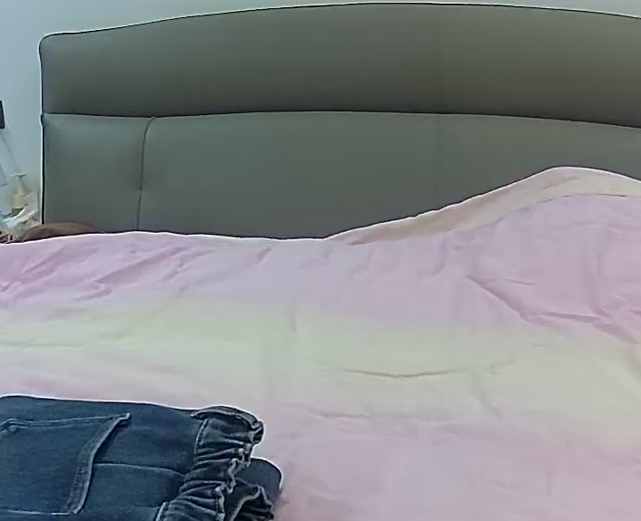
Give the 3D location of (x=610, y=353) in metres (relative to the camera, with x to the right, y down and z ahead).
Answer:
(0.326, 0.087, 0.702)

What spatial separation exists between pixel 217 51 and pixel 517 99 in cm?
63.2

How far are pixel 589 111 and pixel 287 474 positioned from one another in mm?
1011

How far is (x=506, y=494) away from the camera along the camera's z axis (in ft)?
1.54

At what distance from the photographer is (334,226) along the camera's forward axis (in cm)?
126.8

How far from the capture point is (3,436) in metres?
0.47

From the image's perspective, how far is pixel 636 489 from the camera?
0.47 m

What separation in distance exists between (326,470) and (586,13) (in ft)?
3.66

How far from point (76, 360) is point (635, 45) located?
1150 millimetres

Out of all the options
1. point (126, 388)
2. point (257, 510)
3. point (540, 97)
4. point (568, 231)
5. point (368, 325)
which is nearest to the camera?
point (257, 510)

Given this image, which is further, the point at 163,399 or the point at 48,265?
the point at 48,265

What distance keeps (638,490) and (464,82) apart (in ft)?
3.16

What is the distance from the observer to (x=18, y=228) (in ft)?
5.19

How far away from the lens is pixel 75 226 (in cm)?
143.5

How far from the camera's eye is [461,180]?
1226mm

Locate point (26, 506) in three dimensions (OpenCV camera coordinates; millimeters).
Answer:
(-189, 156, 386)

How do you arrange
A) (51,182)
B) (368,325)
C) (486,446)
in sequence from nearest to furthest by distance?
(486,446)
(368,325)
(51,182)

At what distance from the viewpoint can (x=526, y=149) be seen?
121.2 centimetres

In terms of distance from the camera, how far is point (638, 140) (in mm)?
1162

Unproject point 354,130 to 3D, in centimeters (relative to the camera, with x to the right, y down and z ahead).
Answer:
(7.2, -25.6, 131.6)

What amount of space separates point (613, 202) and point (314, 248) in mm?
469

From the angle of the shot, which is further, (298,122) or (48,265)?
(298,122)

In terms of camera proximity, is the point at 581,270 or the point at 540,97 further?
the point at 540,97
